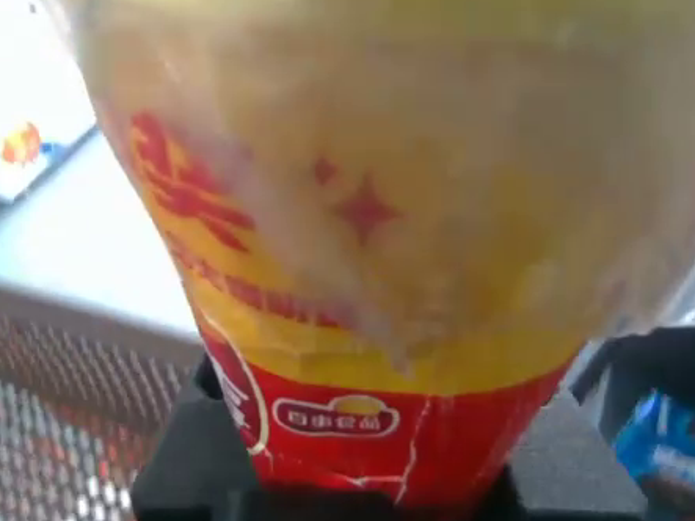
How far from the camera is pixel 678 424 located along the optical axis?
47.2cm

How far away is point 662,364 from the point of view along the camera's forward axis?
1.668 feet

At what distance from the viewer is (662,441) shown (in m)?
0.470

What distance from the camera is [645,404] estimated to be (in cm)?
51.4

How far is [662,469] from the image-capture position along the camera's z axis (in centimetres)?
45.1

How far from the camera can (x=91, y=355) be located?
28.3 centimetres
